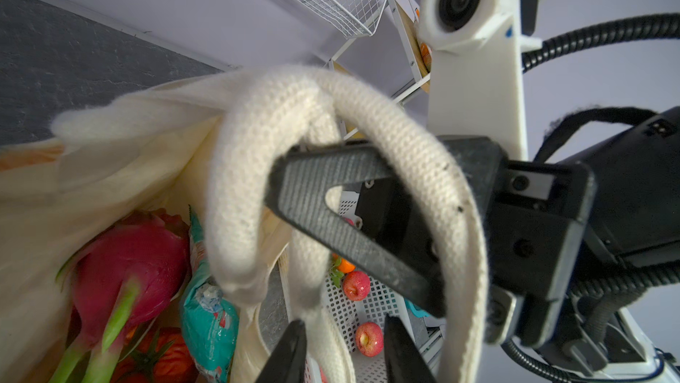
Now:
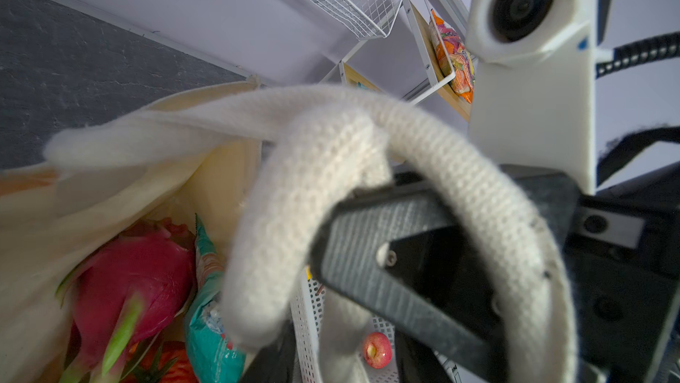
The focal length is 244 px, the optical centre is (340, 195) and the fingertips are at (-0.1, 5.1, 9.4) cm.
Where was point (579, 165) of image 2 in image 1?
[512, 137]
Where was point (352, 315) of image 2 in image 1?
[311, 252]
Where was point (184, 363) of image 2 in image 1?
[180, 345]
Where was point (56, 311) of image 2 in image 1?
[56, 296]
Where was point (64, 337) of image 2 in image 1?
[65, 323]
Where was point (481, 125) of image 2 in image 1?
[436, 104]
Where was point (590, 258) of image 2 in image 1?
[511, 208]
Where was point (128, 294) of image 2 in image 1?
[125, 277]
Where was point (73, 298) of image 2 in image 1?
[73, 283]
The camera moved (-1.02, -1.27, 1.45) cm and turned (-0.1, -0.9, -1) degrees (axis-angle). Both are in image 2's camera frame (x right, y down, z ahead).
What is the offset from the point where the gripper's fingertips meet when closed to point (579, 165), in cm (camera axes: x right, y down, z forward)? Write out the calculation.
In image 1: (512, 137)
Lens distortion: small
With the camera's turn undone = (512, 137) rotated by (0.1, 0.9, 1) degrees = (519, 139)
Disparity in x = 519 - 579 = -60 px
Pixels from centre = 519 - 340 = 179 px
Depth = (focal length * move right - pixels from centre * move ahead) / disparity = (244 * (-1.02) - 179 * 1.45) / (-60) = (-248.88 - 259.55) / (-60) = -508.43 / (-60) = 8.5 cm
Right of the camera = (x - centre x) * depth / focal length = (579 - 340) * 8.5 / 244 = 8.3 cm
Down from the camera = (y - centre y) * depth / focal length = (165 - 195) * 8.5 / 244 = -1.0 cm
From the fingertips = (right, down, depth) - fingertips = (8.3, -1.0, 8.5) - (-0.1, 5.1, 9.4) = (8.4, -6.1, -0.9) cm
Between the fingers? no
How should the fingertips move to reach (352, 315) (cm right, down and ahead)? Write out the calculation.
In image 1: (311, 252)
Lens distortion: small
With the camera's turn undone = (311, 252) rotated by (0.1, 0.9, 1) degrees = (314, 251)
Disparity in y = 251 - 315 = -64 px
Pixels from centre = 251 - 195 = 56 px
Depth = (focal length * move down - pixels from centre * move ahead) / disparity = (244 * (-1.27) - 56 * 1.45) / (-64) = (-309.88 - 81.2) / (-64) = -391.08 / (-64) = 6.1 cm
Right of the camera ≈ 0.3 cm
Down from the camera ≈ 2.8 cm
From the fingertips = (right, down, depth) - fingertips = (0.3, 2.8, 6.1) - (-0.1, 5.1, 9.4) = (0.4, -2.3, -3.3) cm
Between the fingers? no
